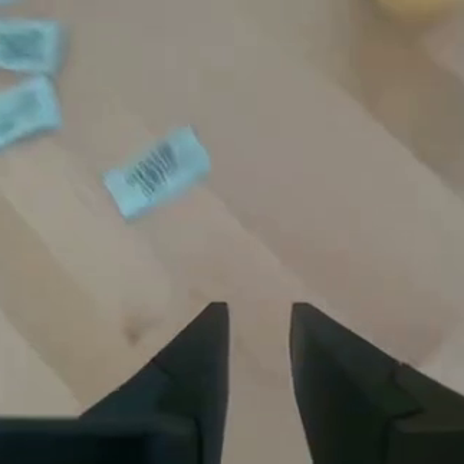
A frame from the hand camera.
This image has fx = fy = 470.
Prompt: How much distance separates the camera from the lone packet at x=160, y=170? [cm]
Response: Approx. 27.4 centimeters.

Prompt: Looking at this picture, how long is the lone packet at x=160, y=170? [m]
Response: Approx. 0.061 meters.

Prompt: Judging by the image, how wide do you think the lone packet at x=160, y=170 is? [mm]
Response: Approx. 32 millimeters.

